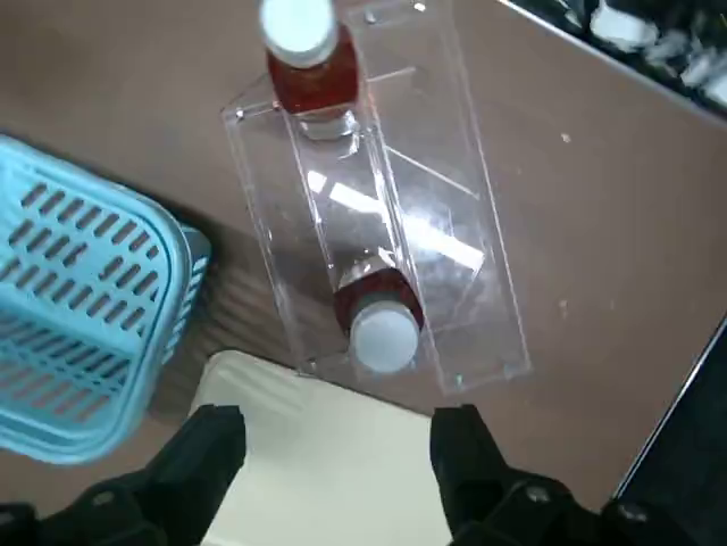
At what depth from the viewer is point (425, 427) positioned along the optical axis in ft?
1.797

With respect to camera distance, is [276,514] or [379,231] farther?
[276,514]

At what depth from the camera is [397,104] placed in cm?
50.2

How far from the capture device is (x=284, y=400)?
0.541 m

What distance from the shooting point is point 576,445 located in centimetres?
55.9

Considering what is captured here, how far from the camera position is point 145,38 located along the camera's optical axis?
48.7cm

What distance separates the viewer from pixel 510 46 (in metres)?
0.496

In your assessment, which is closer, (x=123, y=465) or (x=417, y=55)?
(x=417, y=55)

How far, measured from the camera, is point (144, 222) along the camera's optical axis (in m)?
0.336

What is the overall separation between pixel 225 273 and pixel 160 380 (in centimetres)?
15.8

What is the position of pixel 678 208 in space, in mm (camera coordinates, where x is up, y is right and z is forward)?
(83, 375, 523)

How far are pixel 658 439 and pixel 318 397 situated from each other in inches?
17.26

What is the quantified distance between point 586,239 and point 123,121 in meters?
0.559

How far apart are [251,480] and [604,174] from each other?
0.573 meters

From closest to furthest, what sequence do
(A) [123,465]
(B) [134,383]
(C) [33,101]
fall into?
(B) [134,383] < (C) [33,101] < (A) [123,465]

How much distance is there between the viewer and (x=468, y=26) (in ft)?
1.616

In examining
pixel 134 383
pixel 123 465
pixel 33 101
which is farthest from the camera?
pixel 123 465

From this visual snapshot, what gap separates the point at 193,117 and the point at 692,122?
1.902ft

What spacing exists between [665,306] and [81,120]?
72.8cm

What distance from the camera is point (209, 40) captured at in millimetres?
488

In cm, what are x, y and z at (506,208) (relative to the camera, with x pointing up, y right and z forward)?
(8.2, 16.4, 51.9)

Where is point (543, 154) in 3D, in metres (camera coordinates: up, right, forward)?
(0.145, 0.207, 0.512)

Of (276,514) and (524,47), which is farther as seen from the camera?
(276,514)
